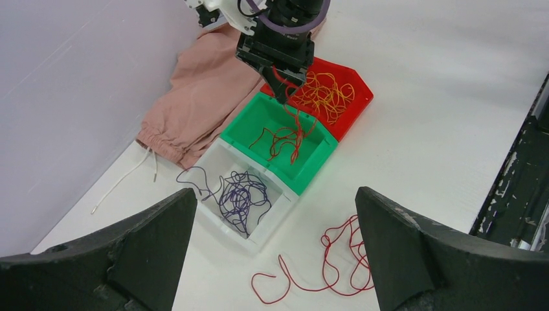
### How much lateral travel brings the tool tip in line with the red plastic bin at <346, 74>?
Roughly 0.130 metres to the right for the red plastic bin at <346, 74>.

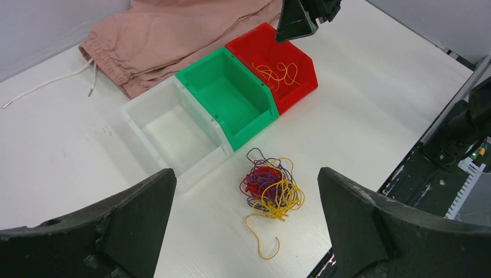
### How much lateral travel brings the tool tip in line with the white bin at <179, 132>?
Roughly 0.138 metres to the left for the white bin at <179, 132>.

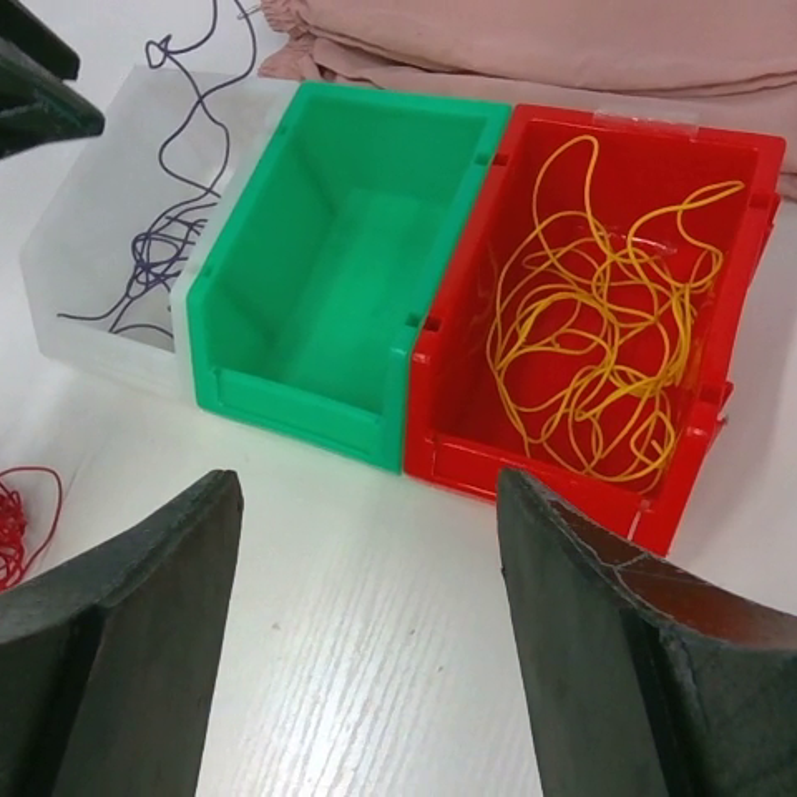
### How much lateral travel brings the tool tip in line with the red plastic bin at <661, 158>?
Roughly 0.132 metres to the right for the red plastic bin at <661, 158>.

